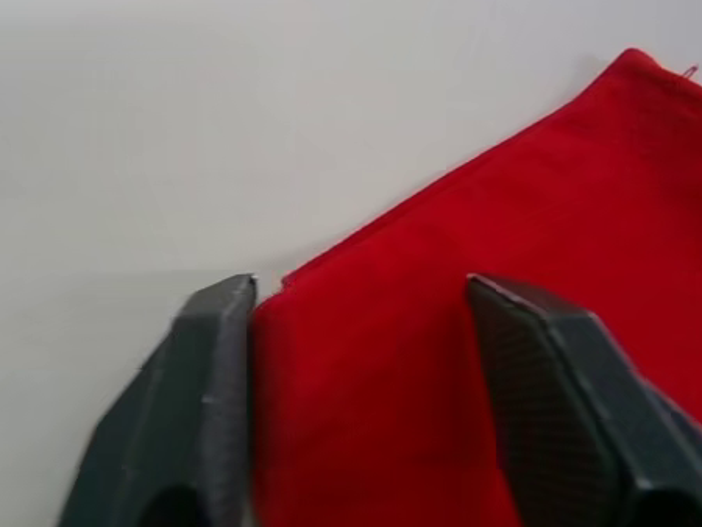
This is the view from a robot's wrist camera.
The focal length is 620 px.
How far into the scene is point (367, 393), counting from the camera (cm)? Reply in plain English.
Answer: Point (367, 393) has a depth from the camera of 9.0 cm.
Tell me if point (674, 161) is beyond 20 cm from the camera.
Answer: no
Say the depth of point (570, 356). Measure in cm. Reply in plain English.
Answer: In camera coordinates, point (570, 356) has a depth of 6.8 cm.
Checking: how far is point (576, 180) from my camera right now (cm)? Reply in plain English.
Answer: The estimated depth of point (576, 180) from the camera is 11.7 cm.
